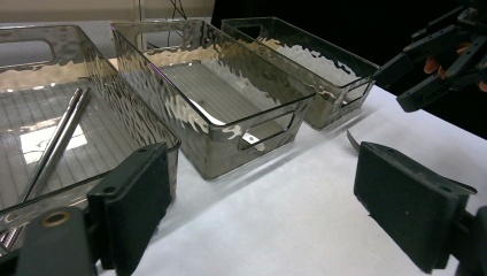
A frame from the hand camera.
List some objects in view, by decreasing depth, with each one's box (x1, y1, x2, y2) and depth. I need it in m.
- clear gray plastic bin: [221, 17, 378, 130], 0.477 m
- clear gray plastic bin: [111, 20, 315, 179], 0.379 m
- clear gray plastic bin: [0, 25, 180, 231], 0.322 m

